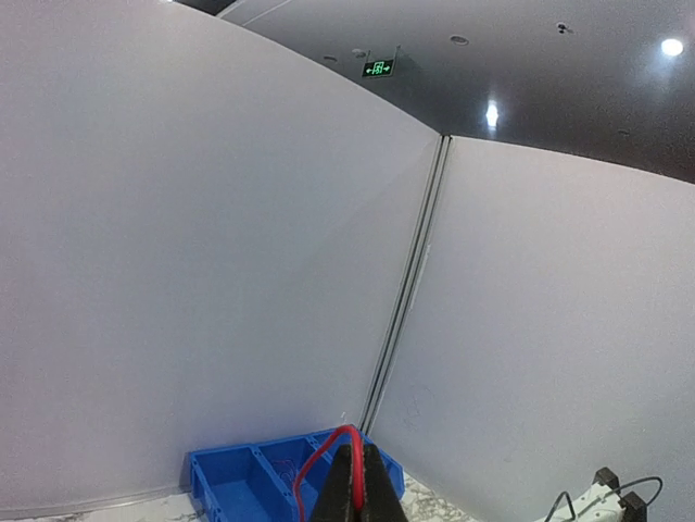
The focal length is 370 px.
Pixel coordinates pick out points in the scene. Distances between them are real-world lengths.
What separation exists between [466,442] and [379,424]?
0.998ft

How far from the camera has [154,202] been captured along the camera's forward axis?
519mm

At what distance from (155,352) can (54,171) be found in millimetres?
353

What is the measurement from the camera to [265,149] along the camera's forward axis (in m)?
0.63

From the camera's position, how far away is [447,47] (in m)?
2.06

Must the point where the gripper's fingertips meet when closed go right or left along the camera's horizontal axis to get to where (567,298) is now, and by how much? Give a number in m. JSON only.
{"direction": "right", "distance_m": 0.483}

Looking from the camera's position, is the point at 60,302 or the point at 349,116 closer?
the point at 60,302

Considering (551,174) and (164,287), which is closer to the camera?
(164,287)

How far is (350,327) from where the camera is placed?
93.0cm

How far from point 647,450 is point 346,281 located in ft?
2.70

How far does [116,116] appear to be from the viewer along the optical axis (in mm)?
435

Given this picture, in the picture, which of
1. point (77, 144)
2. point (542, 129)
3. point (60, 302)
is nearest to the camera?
point (77, 144)

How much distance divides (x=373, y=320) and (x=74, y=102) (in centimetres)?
84.1

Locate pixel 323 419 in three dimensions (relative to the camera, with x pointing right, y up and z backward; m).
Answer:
(-0.087, -0.416, -0.956)

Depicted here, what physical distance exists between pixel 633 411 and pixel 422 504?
56.6cm

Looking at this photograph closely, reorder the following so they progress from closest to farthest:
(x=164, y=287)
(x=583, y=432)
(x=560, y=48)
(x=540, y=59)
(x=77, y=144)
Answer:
(x=77, y=144)
(x=164, y=287)
(x=583, y=432)
(x=560, y=48)
(x=540, y=59)

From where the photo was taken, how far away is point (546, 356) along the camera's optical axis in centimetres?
76.0

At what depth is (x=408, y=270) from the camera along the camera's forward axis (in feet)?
3.37

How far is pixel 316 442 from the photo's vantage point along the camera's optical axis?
2.735ft

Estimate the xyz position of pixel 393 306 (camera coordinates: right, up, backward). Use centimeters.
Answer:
(11.1, -10.7, -103.6)

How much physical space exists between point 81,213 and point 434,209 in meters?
0.85

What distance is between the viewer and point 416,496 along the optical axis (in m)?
0.84

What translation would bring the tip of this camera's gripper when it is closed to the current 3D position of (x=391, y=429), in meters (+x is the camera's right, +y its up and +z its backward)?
(0.113, -0.440, -0.961)

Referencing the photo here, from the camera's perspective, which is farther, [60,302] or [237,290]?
[237,290]

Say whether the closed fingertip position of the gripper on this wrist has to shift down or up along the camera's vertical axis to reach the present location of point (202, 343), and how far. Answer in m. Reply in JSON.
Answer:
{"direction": "down", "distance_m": 0.088}

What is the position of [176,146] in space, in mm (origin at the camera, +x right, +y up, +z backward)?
(-283, 194, -516)

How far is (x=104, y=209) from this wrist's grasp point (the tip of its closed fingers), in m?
0.55
